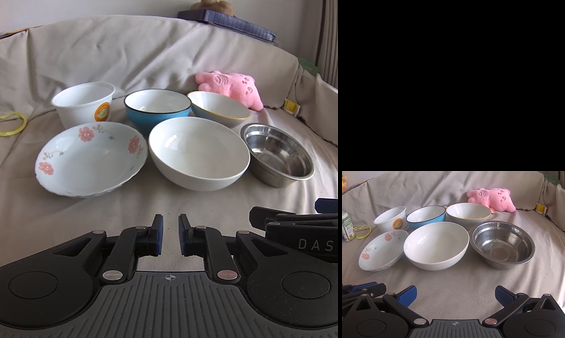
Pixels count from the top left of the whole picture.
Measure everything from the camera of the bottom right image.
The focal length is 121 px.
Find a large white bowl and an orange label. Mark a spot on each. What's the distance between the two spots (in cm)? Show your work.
Large white bowl: at (436, 245), depth ≈ 33.0 cm
Orange label: at (397, 224), depth ≈ 40.3 cm
Gap in the image plane ≈ 18.8 cm
Depth gap = 40.3 - 33.0 = 7.3 cm
Distance = sqrt(gap in the image plane^2 + depth gap^2) = sqrt(18.8^2 + 7.3^2) = 20.2 cm
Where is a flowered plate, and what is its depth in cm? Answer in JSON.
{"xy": [381, 249], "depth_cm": 36.8}
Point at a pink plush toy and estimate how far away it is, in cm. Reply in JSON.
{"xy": [491, 198], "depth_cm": 51.2}
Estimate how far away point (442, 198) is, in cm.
56.9
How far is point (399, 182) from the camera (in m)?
0.491
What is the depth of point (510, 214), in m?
0.515
